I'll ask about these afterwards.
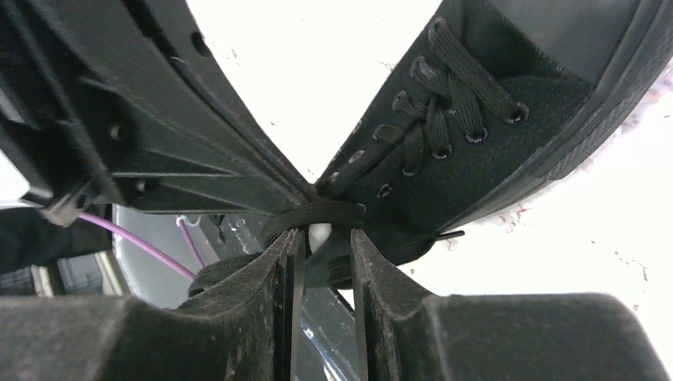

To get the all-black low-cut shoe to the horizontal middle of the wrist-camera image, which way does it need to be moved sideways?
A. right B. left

B.

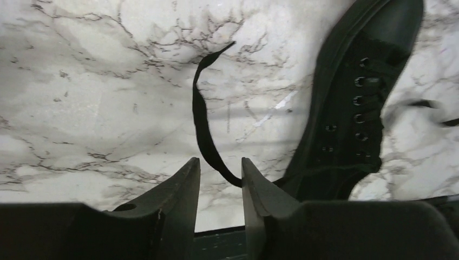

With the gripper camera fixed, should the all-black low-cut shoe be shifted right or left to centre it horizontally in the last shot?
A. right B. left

B.

